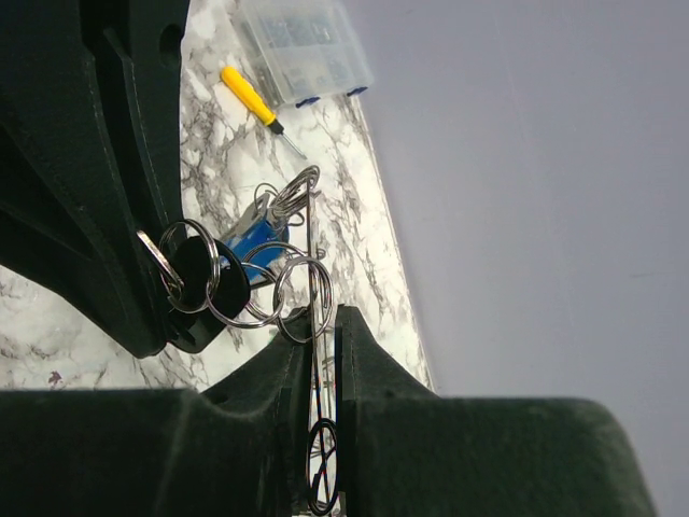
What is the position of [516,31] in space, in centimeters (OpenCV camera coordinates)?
(21.4, -29.2, 53.1)

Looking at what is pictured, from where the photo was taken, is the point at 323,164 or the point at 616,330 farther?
the point at 323,164

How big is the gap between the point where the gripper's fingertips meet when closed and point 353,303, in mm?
461

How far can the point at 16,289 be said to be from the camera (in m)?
0.335

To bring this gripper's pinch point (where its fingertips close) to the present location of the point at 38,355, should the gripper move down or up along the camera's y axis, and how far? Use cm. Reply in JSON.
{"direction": "down", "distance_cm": 5.7}

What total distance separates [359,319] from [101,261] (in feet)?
0.228

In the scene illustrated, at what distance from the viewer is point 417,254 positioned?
0.701 m

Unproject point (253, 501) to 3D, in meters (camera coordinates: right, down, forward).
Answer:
(-0.013, 0.034, 0.059)

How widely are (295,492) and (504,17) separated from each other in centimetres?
61.8

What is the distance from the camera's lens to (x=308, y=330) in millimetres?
116

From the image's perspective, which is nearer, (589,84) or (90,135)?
(90,135)

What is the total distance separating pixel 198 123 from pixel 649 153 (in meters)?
0.507

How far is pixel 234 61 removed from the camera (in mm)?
531

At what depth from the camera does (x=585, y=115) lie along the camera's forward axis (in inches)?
19.62

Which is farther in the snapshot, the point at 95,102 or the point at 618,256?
the point at 618,256

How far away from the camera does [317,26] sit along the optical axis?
597mm

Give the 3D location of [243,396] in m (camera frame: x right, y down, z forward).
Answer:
(-0.018, 0.023, 0.072)

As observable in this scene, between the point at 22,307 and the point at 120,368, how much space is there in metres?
0.093

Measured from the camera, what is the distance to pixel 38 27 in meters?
0.067

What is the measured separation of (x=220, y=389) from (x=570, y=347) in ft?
1.928

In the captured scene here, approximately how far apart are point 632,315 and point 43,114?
594 millimetres

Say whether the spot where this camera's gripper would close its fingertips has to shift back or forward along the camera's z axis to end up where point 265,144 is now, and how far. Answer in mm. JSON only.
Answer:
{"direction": "forward", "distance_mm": 395}

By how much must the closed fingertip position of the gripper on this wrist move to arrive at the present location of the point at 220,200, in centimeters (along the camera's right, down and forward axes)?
(-14.0, -8.9, 33.3)

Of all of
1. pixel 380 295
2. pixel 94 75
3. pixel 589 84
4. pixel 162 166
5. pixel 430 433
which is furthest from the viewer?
pixel 380 295

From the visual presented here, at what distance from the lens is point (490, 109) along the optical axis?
574mm

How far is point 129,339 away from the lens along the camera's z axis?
0.383ft

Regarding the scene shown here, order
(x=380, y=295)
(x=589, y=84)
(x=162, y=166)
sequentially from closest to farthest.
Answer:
1. (x=162, y=166)
2. (x=589, y=84)
3. (x=380, y=295)
